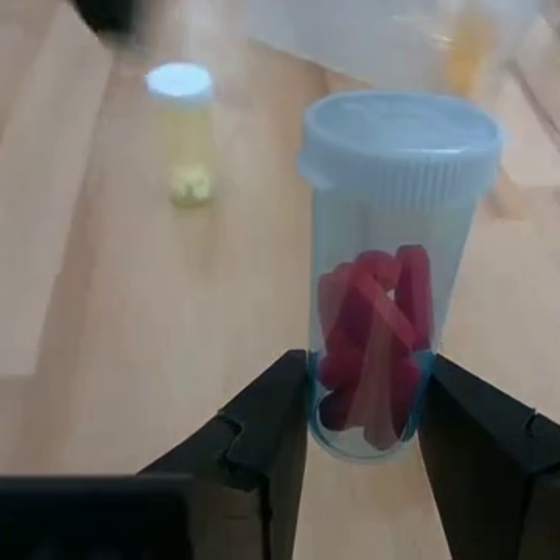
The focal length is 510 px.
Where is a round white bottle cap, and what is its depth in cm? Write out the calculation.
Pixel: (178, 80)
Opposite edges: (147, 83), (212, 83)
Size in the image = 212 - 147 = 65 px
Real size ≈ 2.6 cm
Depth = focal length · real size / size in the image = 510 · 2.6 / 65 = 20.4 cm
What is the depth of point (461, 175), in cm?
6.7
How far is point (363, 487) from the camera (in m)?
0.174
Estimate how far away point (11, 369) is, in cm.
18.7
